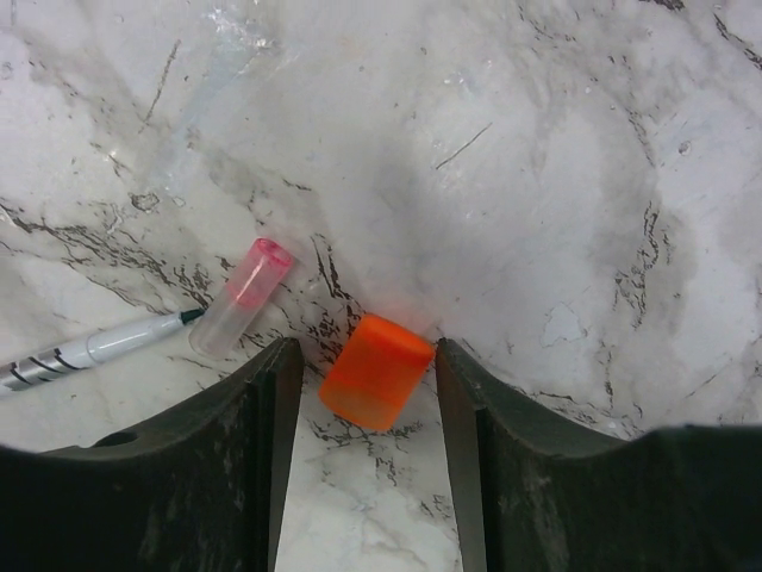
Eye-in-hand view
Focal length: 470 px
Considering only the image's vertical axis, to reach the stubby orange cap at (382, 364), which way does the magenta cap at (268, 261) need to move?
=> Down.
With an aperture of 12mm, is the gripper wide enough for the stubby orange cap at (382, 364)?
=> No.
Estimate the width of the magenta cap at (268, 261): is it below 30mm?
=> Yes.
